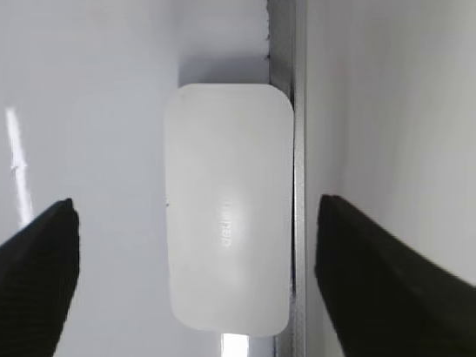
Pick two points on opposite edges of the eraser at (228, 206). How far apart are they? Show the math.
Actual span ≈ 13.1 cm
Edge pixels: (228, 84), (228, 333)
Span in pixels = 333 − 84 = 249 px
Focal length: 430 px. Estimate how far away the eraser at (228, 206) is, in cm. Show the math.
Depth = focal length × actual span ÷ span in pixels = 430 × 13.1 ÷ 249 = 22.6 cm
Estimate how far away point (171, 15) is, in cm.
21.9
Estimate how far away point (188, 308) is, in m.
0.230
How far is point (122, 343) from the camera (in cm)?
27.3
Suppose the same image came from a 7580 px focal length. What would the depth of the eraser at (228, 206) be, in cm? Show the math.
Depth = focal length × actual span ÷ span in pixels = 7580 × 13.1 ÷ 249 = 398.8 cm
